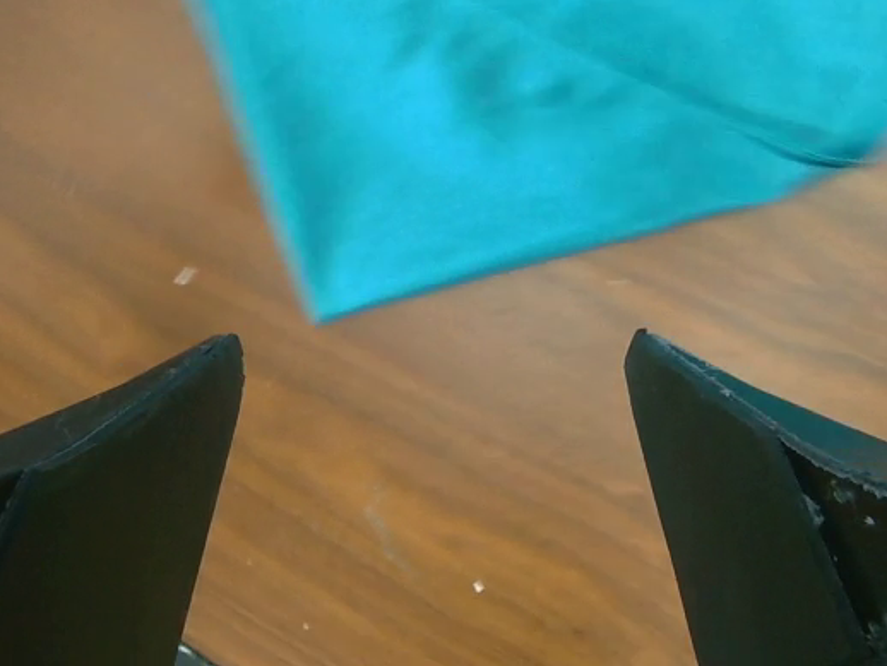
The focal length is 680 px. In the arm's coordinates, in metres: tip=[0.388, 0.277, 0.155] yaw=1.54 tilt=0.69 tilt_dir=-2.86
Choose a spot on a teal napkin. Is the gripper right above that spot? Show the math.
Teal napkin: at (499, 59)
Where the gripper would land: (515, 240)
Gap right in the picture ~ -0.008 m
Gap up in the picture ~ 0.072 m
Picture right, in the arm's axes = (cos(yaw), sin(yaw)) = (cos(1.54), sin(1.54)) = (0.031, 1.000)
Picture up, in the arm's axes = (-sin(yaw), cos(yaw)) = (-1.000, 0.031)
Move = gap right * picture right + gap up * picture up = -0.008 * (0.031, 1.000) + 0.072 * (-1.000, 0.031) = (-0.072, -0.006) m
New position = tip + move = (0.388, 0.277) + (-0.072, -0.006) = (0.316, 0.271) m
Length of the move = sqrt((-0.072)**2 + (-0.006)**2) = 0.072 m
Lined up (within 0.02 m)? 0.072 >= 0.02, so no
